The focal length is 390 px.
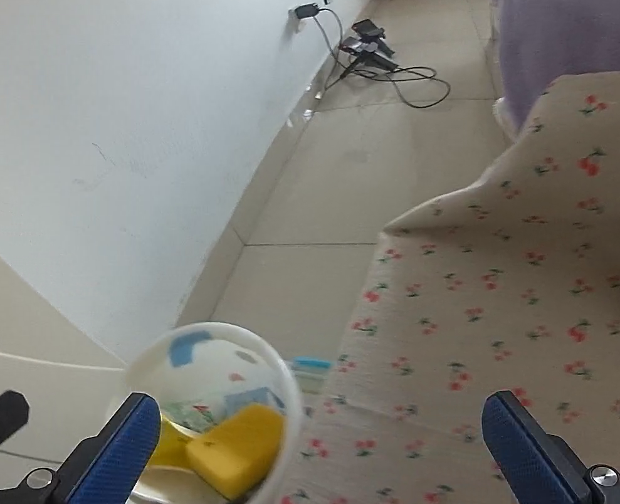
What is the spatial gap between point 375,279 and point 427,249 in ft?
0.16

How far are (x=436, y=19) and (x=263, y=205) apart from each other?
1.48 m

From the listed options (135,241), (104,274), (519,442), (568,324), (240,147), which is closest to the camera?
(519,442)

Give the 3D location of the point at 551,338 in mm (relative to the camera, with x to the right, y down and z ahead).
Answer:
(158, 54, 213)

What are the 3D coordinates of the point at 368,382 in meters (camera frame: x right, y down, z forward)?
(0.037, 0.084, 0.236)

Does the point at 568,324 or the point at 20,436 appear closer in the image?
the point at 568,324

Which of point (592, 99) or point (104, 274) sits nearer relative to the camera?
point (592, 99)

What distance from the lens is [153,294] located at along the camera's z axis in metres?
0.62

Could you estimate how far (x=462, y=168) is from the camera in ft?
2.71

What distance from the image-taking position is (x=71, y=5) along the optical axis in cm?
41.5

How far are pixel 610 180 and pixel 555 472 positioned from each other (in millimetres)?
195

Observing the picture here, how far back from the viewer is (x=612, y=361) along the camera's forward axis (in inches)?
7.34

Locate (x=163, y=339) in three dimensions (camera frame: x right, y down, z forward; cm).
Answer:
(-13.3, 7.7, 32.7)

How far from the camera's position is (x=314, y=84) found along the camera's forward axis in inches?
48.15

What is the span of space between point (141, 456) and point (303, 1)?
1.40m

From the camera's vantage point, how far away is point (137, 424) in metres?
0.09

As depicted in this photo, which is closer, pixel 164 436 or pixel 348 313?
pixel 164 436

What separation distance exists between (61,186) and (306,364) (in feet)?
1.41

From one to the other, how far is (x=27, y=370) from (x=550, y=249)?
0.49 meters

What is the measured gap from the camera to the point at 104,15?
0.48 m

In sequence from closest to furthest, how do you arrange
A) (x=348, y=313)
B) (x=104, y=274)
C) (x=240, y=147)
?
1. (x=104, y=274)
2. (x=348, y=313)
3. (x=240, y=147)

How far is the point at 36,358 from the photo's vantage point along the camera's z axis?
31.7 cm

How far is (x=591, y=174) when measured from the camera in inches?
7.22
